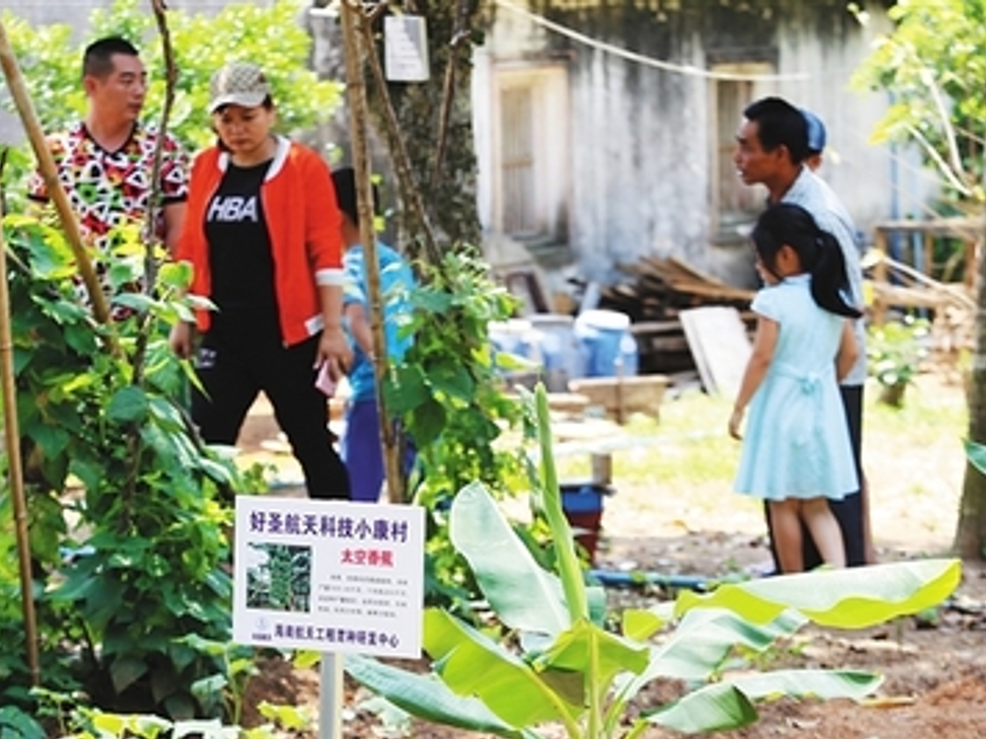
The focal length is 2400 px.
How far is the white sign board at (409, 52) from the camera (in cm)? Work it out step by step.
Endpoints: (406, 14), (406, 82)
Physical size ≈ 25.9 cm
Size in the image = 82 - 14 = 68 px
Depth = focal length * physical size / size in the image = 2400 * 25.9 / 68 = 914.1 cm
